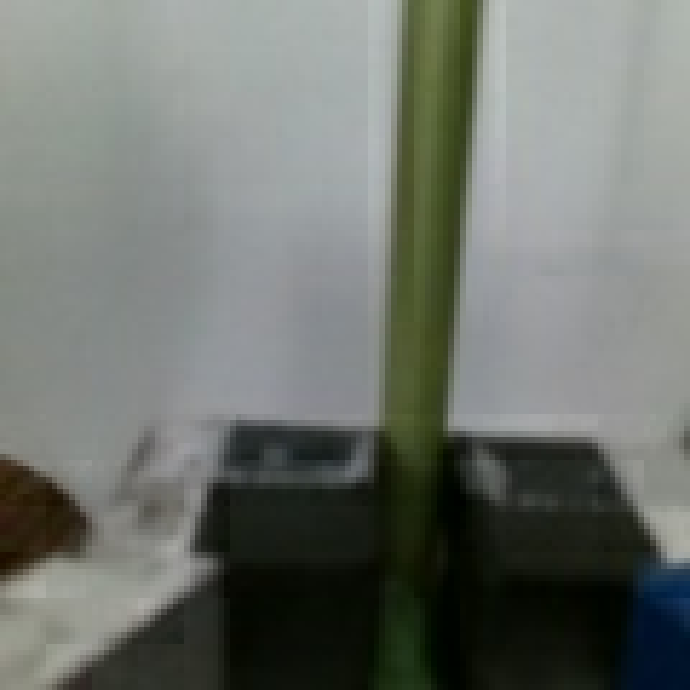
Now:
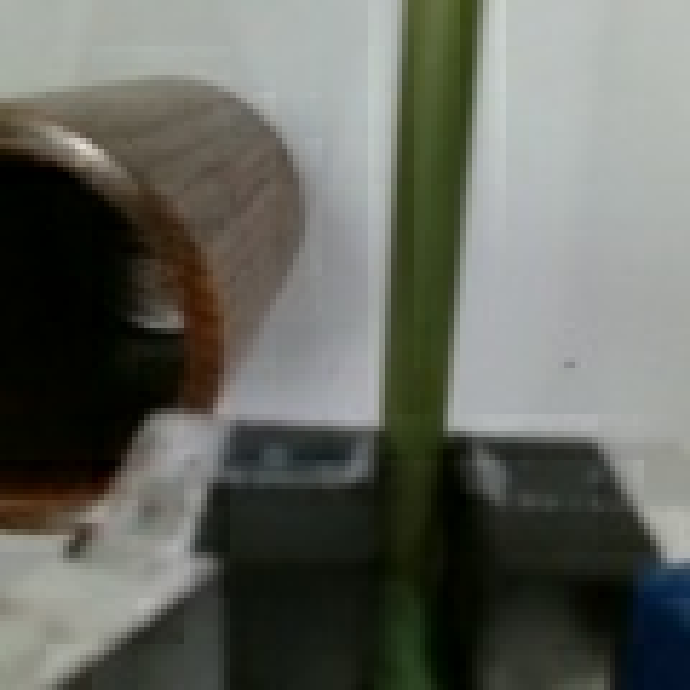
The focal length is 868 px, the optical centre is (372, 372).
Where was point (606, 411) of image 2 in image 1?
out of view
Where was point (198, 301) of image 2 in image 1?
out of view
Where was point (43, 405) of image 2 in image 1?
out of view
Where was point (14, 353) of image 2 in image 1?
out of view
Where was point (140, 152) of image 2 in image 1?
out of view
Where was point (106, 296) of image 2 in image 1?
out of view
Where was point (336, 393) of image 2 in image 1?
out of view
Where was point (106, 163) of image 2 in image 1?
out of view
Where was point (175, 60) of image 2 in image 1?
out of view
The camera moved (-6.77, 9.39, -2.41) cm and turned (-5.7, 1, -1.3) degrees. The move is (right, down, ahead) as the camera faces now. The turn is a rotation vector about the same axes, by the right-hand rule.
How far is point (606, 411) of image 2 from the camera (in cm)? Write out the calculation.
In image 1: out of view, so can't triangulate
Estimated depth ~ 33.2 cm
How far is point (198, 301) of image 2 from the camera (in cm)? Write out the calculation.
In image 1: out of view, so can't triangulate
Estimated depth ~ 17.0 cm
